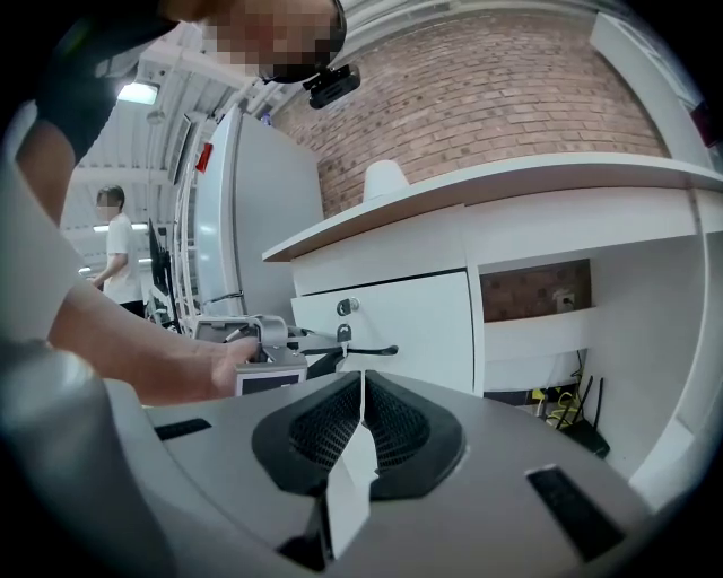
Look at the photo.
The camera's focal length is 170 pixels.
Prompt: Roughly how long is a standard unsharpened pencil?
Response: About 19 cm

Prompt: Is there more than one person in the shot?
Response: Yes, two.

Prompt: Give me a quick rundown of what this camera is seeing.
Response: A fisheye view looks past a pair of black ribbed gripper fingers toward a white desk against a wall. Someone leans in from the left with an arm reaching down near the gripper, and another person in a white top stands further back. Cables and a dark device with upright rods sit in the open space under the desk on the right.

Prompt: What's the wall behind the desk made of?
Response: Brick

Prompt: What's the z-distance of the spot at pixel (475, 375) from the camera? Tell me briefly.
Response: 19.3 centimeters, roughly.

